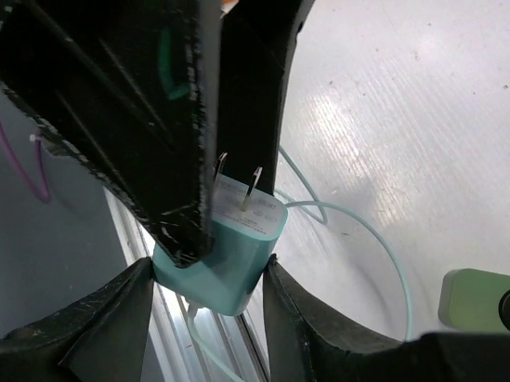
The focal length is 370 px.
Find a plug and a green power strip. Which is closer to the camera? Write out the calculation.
Plug: at (219, 283), depth ≈ 12.7 cm
Green power strip: at (476, 296), depth ≈ 25.8 cm
Comparison: 12.7 < 25.8
Answer: plug
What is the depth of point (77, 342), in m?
0.071
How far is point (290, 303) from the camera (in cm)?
9.4
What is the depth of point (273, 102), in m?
0.151
